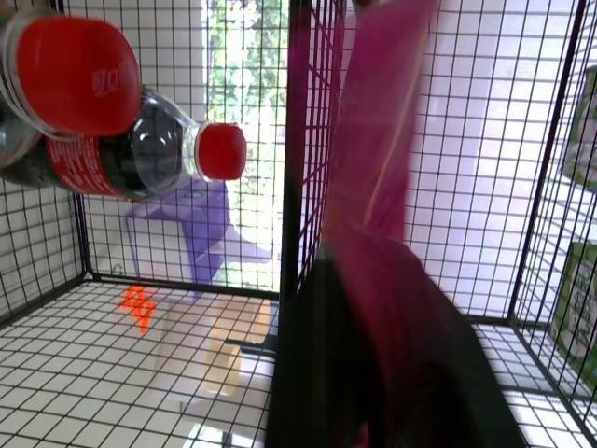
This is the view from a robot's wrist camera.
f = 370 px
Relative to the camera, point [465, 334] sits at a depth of 6.2cm.
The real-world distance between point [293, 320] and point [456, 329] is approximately 2.8cm.
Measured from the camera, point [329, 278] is 6.9cm away.
